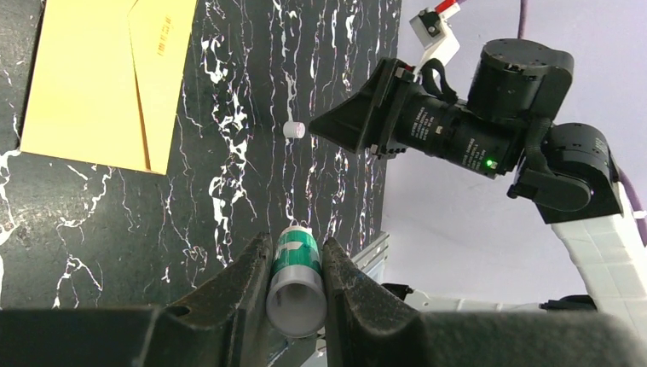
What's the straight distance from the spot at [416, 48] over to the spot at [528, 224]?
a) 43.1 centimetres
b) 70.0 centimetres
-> a
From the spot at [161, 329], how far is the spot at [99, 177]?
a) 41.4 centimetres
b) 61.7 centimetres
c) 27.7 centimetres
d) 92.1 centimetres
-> c
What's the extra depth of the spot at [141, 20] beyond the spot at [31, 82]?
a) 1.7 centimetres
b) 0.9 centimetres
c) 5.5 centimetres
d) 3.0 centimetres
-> c
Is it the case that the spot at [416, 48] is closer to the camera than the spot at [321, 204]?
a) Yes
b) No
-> b
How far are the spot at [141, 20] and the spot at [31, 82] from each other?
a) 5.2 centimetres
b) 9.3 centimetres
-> b
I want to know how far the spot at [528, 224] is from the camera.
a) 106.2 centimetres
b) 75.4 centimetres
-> b
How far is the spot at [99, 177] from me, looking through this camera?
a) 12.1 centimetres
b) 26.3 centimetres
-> b
